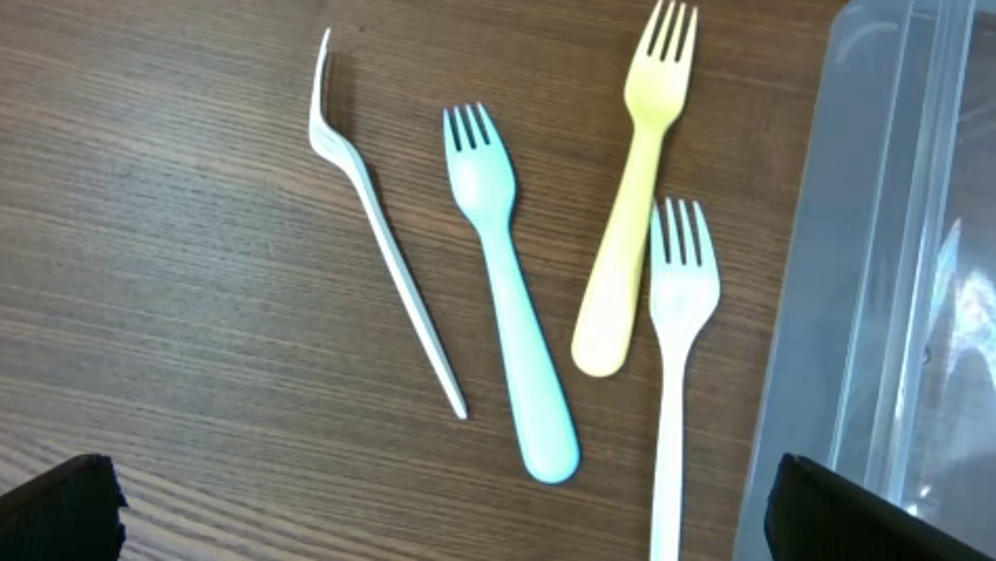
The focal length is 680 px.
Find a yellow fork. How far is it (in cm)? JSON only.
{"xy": [662, 65], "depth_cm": 28.7}
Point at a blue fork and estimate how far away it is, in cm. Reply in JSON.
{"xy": [476, 151], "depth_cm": 27.6}
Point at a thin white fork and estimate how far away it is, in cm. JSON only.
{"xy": [685, 271], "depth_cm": 26.6}
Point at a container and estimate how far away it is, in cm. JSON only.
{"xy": [940, 373], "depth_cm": 26.9}
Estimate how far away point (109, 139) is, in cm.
29.1
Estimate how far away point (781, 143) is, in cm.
28.7
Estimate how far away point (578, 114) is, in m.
0.29
